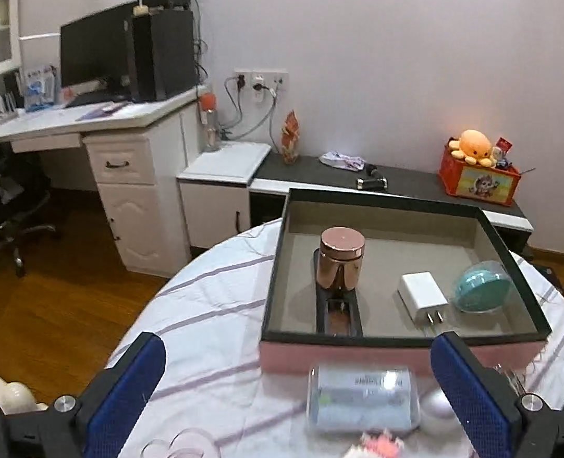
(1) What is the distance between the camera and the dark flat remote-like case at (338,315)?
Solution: Depth: 310 mm.
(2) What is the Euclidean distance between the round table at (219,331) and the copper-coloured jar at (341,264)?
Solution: Straight line: 139 mm.
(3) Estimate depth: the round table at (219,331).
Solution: 304 mm.
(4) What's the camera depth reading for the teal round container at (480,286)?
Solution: 297 mm from the camera.
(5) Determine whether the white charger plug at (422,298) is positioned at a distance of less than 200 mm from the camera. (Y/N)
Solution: N
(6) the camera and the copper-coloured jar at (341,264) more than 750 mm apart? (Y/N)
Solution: N
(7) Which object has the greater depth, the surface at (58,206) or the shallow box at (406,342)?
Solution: The surface at (58,206) is the more distant one.
